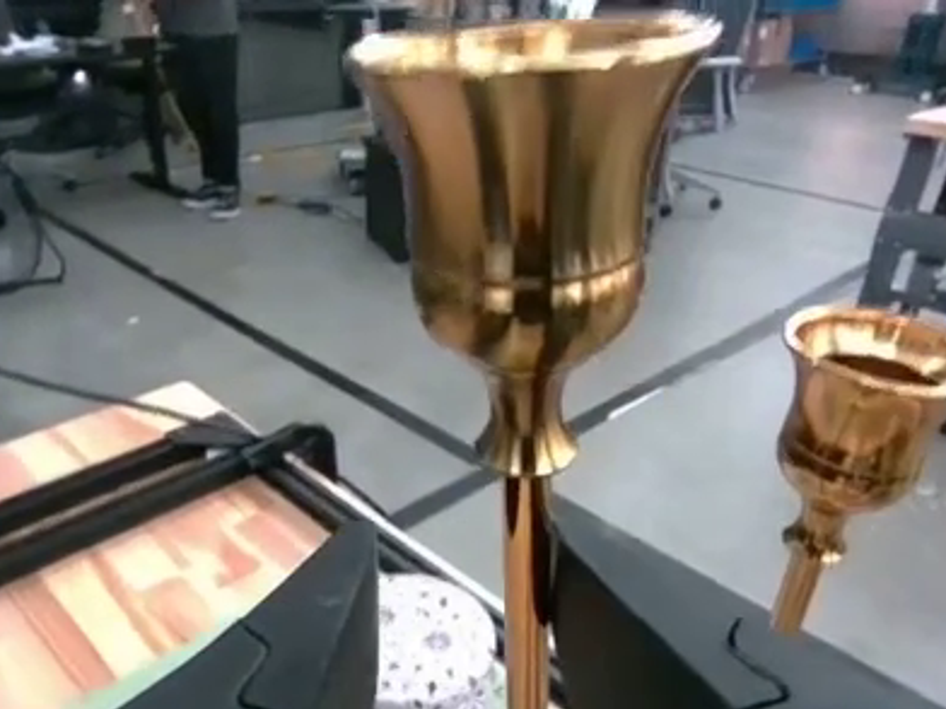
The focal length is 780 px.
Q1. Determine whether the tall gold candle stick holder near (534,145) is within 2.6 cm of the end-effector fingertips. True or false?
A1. False.

